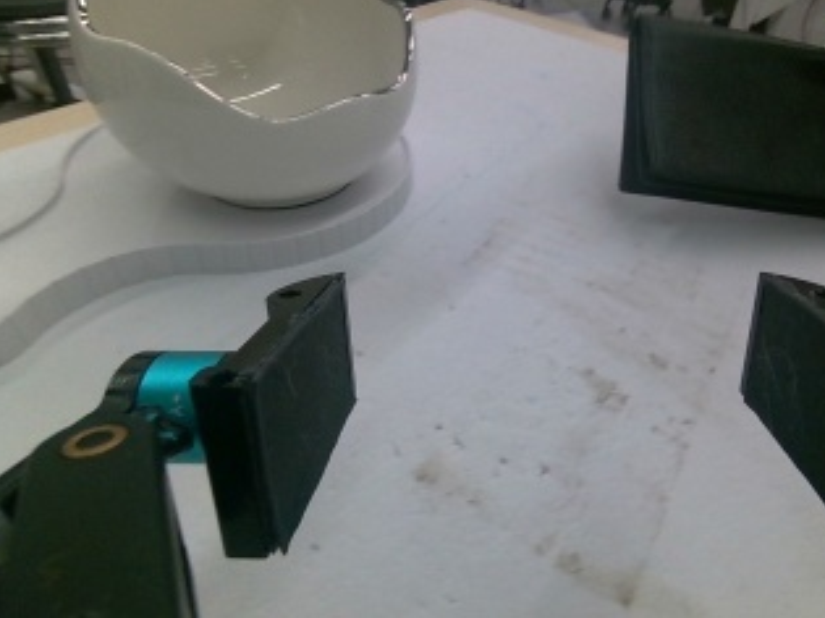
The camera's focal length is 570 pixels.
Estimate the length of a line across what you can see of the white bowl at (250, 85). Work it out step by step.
Physical size ≈ 12.3 cm
Opposite edges: (90, 98), (412, 98)
Size in pixels = 412 − 90 = 322 px
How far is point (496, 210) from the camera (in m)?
0.307
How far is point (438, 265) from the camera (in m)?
0.266
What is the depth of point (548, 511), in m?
0.178
